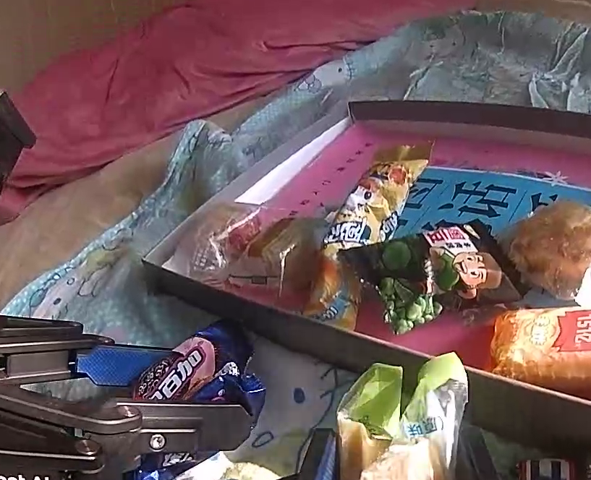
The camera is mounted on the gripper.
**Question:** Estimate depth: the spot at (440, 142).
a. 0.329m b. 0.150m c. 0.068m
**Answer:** a

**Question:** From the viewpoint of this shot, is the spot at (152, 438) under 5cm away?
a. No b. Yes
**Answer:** a

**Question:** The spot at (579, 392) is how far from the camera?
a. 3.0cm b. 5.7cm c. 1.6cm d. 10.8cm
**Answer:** d

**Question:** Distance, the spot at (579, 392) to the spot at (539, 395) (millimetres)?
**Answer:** 15mm.

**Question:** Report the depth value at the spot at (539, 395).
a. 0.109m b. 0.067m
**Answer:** a

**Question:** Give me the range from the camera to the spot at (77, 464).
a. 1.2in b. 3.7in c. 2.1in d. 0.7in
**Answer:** b

